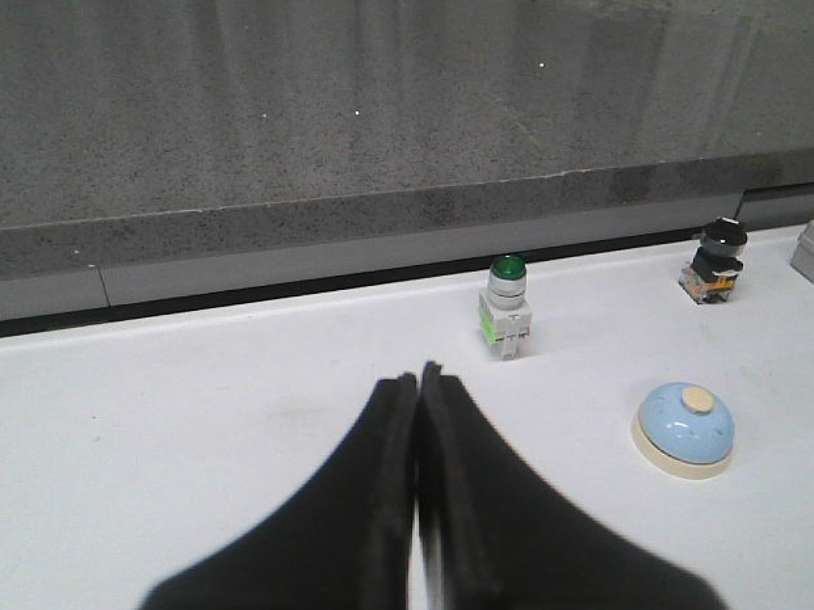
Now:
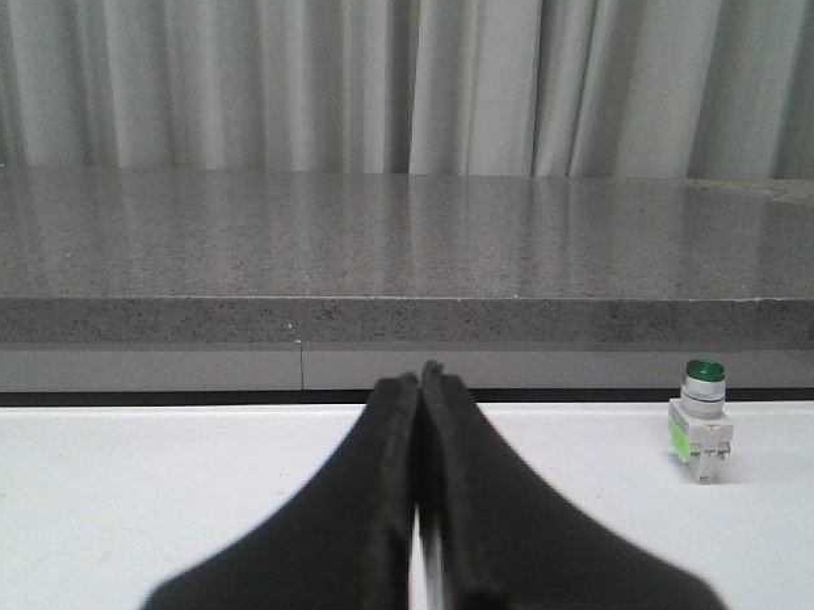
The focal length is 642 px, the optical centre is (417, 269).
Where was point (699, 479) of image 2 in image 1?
[503, 356]
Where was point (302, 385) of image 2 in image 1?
[107, 301]
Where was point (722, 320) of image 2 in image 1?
[531, 196]
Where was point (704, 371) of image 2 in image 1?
[507, 271]
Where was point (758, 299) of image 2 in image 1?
[564, 173]
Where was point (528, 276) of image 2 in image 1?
[344, 160]
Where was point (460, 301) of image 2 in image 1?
[269, 206]
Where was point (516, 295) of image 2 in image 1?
[331, 193]
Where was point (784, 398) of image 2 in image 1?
[584, 253]
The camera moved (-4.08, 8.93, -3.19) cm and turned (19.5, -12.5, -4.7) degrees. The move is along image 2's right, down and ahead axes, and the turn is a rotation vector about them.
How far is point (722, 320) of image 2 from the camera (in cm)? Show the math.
Same point in image 1: (531, 196)
Lens distortion: small
With the camera's turn undone = (531, 196) rotated by (-19.5, 12.5, 4.7) degrees = (686, 438)
Shift in y = 438 - 320 = 118 px
Pixels from centre = 438 - 269 = 169 px
Depth = (focal length * move down - pixels from centre * move ahead) / shift = (642 * 8.93 - 169 * (-3.19)) / 118 = (5733.06 - (-539.11)) / 118 = 6272.17 / 118 = 53.2 cm
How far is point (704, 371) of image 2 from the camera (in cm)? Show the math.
Same point in image 1: (507, 271)
Lens distortion: small
With the camera's turn undone = (507, 271) rotated by (-19.5, 12.5, 4.7) degrees = (659, 521)
Shift in y = 521 - 371 = 150 px
Pixels from centre = 521 - 269 = 252 px
Depth = (focal length * move down - pixels from centre * move ahead) / shift = (642 * 8.93 - 252 * (-3.19)) / 150 = (5733.06 - (-803.88)) / 150 = 6536.94 / 150 = 43.6 cm
